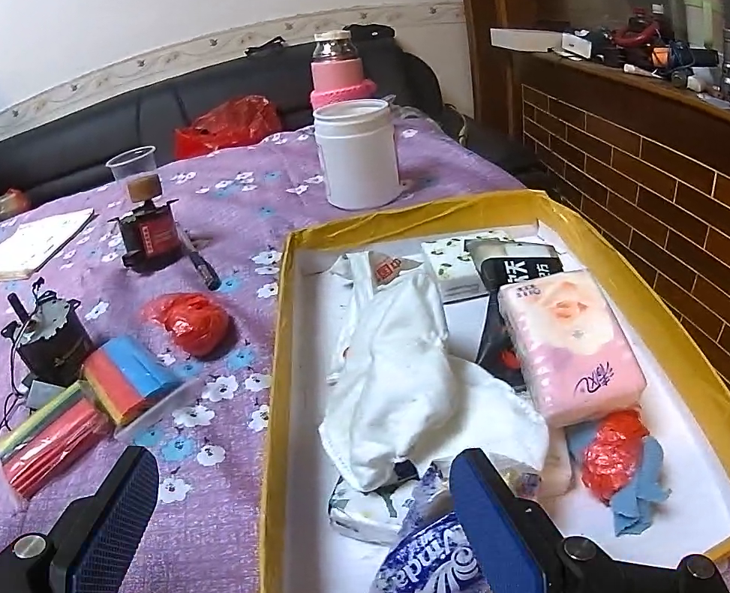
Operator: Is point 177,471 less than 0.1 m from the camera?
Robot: nope
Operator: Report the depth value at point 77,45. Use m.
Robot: around 1.380 m
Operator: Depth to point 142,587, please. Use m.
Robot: around 0.176 m
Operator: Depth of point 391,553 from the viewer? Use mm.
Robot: around 157 mm
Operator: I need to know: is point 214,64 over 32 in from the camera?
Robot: yep
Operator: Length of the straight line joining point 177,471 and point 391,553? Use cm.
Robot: around 14.6 cm
